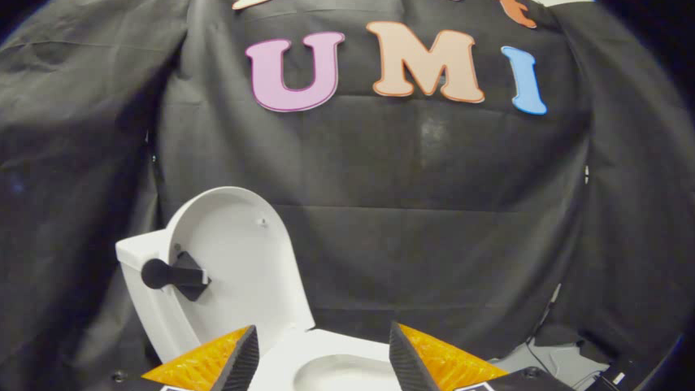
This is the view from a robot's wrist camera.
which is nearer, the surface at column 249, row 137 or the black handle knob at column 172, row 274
the black handle knob at column 172, row 274

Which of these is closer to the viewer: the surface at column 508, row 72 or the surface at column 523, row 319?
the surface at column 508, row 72

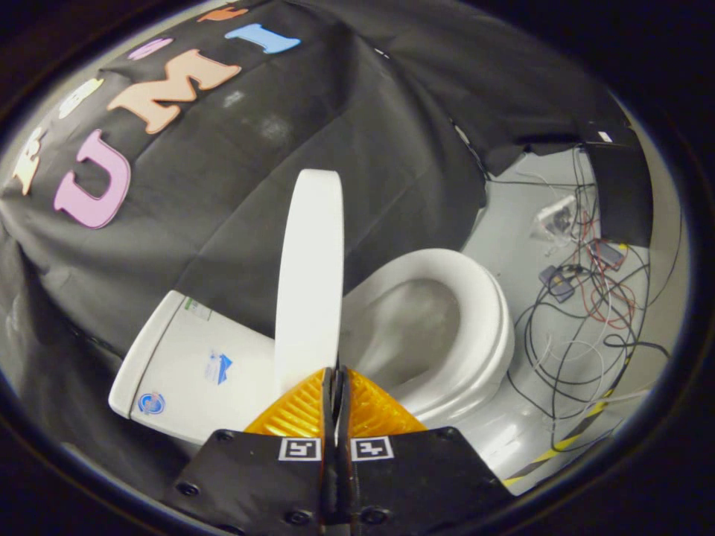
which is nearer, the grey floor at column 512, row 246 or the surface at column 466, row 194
the grey floor at column 512, row 246

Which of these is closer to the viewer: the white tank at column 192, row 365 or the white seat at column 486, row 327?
the white seat

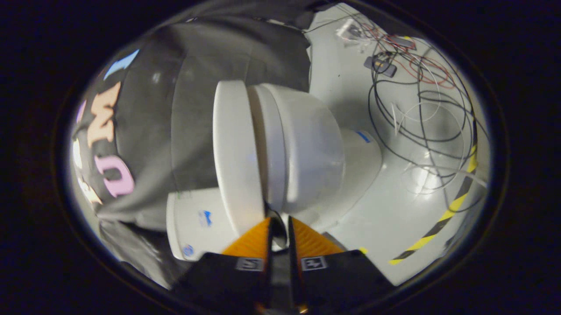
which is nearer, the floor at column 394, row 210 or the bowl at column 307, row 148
the bowl

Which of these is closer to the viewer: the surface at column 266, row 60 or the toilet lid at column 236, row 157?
the toilet lid at column 236, row 157

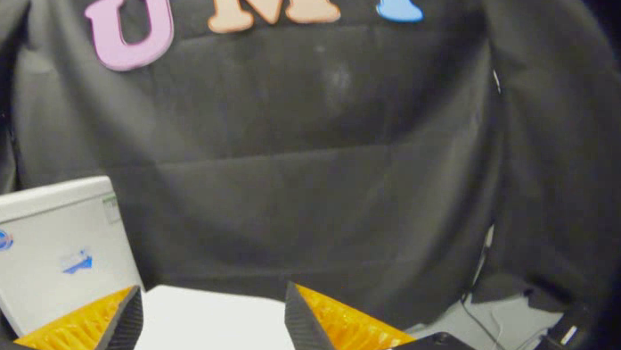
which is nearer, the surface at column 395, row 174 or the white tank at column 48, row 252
the white tank at column 48, row 252

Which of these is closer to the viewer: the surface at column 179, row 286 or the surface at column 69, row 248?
the surface at column 69, row 248

